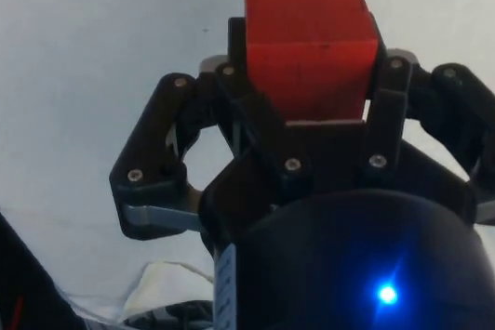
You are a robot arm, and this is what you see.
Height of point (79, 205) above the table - 0.0 centimeters
